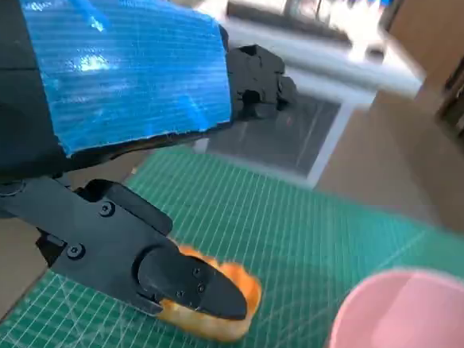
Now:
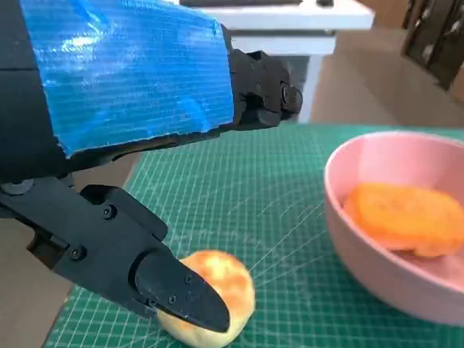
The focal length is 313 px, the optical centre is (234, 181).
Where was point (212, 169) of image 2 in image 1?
[196, 230]
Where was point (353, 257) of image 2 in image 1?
out of view
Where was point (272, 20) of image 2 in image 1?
[315, 57]
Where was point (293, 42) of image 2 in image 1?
[331, 85]
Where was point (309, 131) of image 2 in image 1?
[325, 202]
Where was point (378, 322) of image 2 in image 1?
out of view
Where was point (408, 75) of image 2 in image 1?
[437, 139]
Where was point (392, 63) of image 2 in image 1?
[423, 123]
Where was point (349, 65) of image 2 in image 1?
[380, 113]
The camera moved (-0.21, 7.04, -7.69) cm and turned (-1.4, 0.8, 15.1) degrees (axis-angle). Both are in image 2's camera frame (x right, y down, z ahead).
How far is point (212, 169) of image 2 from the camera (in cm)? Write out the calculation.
In image 1: (196, 230)
Lens distortion: small
Corrected for the turn = (196, 230) rotated by (1.4, -0.8, -15.1) degrees = (205, 231)
Disparity in y = 231 - 169 = 62 px
Pixels from centre = 231 - 181 = 50 px
Depth = (focal length * move down - pixels from centre * move ahead) / disparity = (313 * 7.04 - 50 * (-7.69)) / 62 = (2203.52 - (-384.5)) / 62 = 2588.02 / 62 = 41.7 cm
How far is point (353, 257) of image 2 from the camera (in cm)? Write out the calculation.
In image 1: out of view, so can't triangulate
Estimated depth: about 22.6 cm
